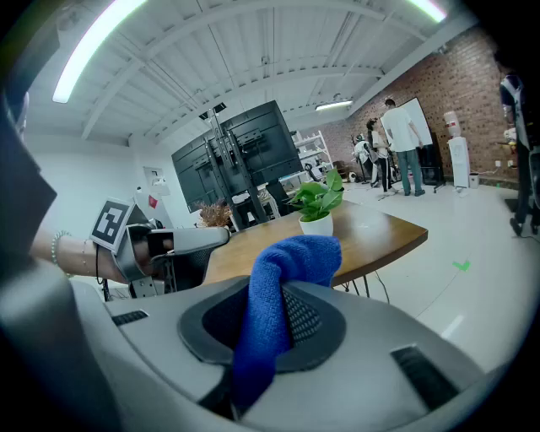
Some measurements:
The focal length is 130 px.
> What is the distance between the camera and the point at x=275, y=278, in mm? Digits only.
93
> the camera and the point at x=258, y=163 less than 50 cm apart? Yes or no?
No.
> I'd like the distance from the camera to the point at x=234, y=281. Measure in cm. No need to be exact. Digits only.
9
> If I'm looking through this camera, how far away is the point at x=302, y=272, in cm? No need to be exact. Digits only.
10
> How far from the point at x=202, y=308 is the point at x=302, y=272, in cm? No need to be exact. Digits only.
8
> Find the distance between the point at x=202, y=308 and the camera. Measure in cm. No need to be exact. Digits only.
5
